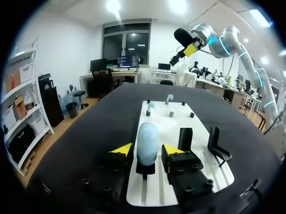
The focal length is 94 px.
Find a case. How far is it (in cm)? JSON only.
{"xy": [147, 141], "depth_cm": 9.3}
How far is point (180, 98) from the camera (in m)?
0.392
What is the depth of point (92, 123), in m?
0.204
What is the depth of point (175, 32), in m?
0.255
